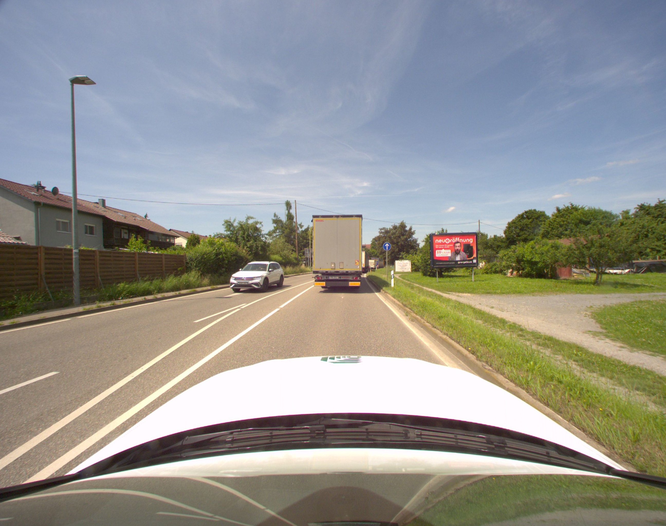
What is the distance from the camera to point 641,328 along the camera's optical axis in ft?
20.3

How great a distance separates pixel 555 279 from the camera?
63.9 ft

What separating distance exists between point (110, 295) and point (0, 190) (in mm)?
26819

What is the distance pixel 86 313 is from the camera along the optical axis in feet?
25.4

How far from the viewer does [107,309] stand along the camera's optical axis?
8.39 metres

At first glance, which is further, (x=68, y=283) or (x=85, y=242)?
(x=85, y=242)

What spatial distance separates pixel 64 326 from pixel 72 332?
889mm

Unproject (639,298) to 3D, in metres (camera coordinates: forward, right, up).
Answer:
(12.18, 14.77, -1.77)

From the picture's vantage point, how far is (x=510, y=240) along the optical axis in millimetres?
55767

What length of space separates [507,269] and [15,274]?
33.4 meters

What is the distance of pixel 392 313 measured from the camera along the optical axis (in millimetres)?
7639

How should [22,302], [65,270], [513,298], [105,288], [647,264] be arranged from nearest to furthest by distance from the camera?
[22,302] → [65,270] → [105,288] → [513,298] → [647,264]

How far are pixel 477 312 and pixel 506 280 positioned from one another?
558 inches

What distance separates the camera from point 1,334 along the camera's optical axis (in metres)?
5.65

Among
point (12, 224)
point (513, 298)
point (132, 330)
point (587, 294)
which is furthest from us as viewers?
point (12, 224)

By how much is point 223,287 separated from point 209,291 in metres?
1.64

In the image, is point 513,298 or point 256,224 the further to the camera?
point 256,224

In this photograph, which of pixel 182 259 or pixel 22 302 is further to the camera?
pixel 182 259

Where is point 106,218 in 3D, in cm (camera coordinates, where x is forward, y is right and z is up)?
(2975, -2764, 502)

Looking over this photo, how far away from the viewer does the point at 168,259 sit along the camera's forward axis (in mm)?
14268

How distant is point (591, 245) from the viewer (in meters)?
16.6

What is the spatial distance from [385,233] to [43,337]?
4987cm

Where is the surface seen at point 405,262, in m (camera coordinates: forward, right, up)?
(38.87, 10.61, -0.19)
